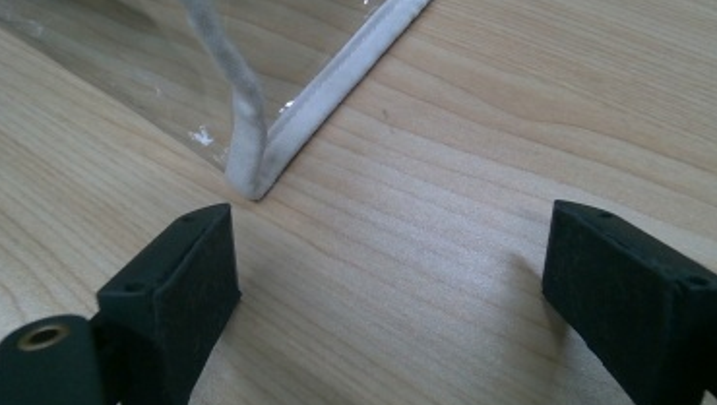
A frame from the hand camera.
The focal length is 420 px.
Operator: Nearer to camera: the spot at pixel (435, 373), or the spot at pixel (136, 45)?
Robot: the spot at pixel (435, 373)
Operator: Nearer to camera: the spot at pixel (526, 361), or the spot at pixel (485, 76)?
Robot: the spot at pixel (526, 361)
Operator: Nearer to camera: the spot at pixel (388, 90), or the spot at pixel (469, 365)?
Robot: the spot at pixel (469, 365)
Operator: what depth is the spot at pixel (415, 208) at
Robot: ~4.5 inches
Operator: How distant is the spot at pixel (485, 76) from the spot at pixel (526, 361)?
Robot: ~3.5 inches
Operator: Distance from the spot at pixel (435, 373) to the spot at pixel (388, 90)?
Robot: ~3.3 inches
